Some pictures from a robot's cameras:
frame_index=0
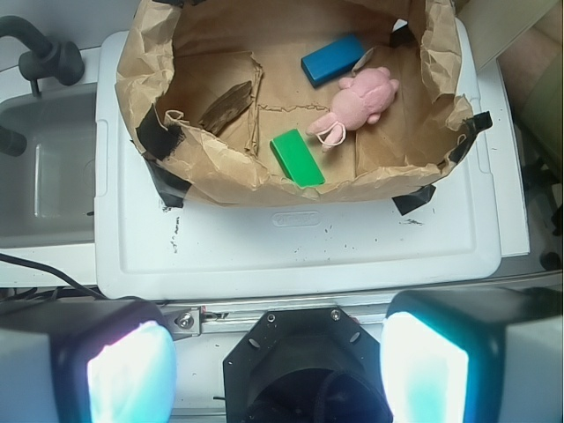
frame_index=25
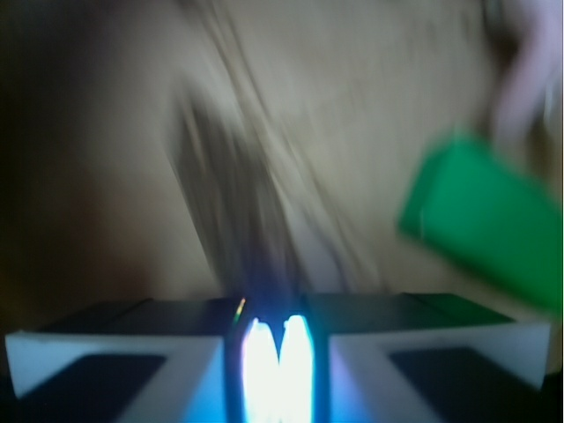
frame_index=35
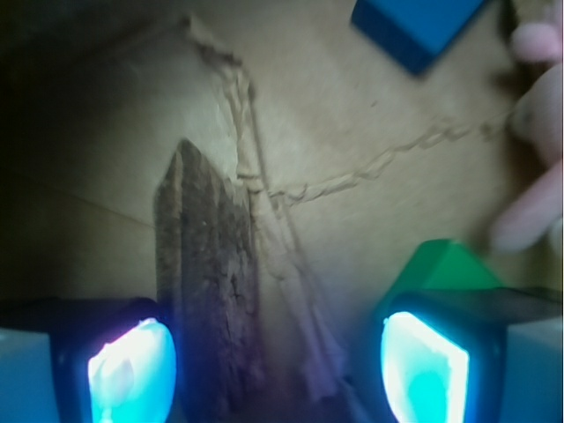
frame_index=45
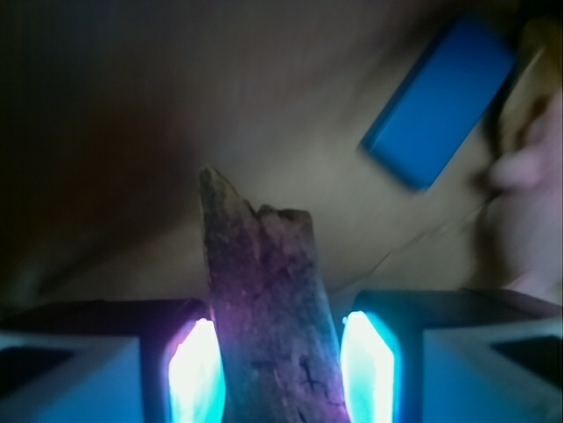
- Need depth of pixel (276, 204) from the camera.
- 11.0 cm
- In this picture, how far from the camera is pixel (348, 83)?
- 10.7 cm
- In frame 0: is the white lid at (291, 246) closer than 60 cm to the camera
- yes
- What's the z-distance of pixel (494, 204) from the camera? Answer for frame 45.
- 11.3 cm
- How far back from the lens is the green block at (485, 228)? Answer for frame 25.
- 7.9 cm
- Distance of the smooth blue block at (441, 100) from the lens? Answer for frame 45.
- 9.9 cm
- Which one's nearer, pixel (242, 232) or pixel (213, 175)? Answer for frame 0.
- pixel (213, 175)
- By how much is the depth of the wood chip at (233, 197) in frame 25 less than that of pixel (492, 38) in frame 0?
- 16.9 cm
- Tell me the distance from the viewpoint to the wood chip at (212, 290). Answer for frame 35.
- 8.0 cm
